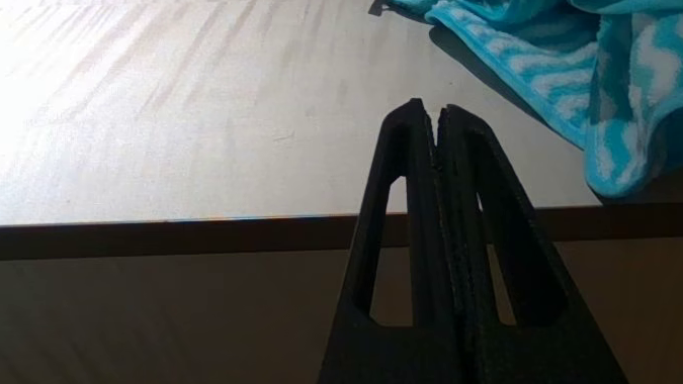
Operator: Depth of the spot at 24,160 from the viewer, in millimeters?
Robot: From the lens, the spot at 24,160 is about 303 mm away.
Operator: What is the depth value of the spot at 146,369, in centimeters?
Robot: From the lens, the spot at 146,369 is about 32.8 cm away.
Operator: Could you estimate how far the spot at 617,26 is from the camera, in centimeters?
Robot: From the viewpoint of this photo, the spot at 617,26 is 26.1 cm away.
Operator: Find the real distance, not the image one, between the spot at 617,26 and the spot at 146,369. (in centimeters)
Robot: The actual distance between the spot at 617,26 and the spot at 146,369 is close to 26.8 cm.
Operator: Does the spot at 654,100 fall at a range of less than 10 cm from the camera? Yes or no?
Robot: No
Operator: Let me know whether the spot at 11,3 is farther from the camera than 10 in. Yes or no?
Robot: Yes
